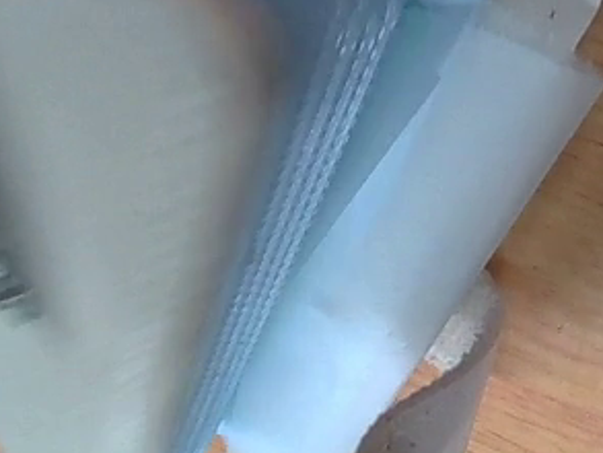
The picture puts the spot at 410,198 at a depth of 9.0 cm.
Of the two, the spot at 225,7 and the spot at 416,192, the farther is the spot at 416,192.
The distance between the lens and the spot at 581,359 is 10.3 cm.
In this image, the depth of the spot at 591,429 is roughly 11.0 cm.
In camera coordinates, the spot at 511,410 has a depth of 11.5 cm.
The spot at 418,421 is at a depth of 9.3 cm.
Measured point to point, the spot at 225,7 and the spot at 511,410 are 7.7 cm apart.
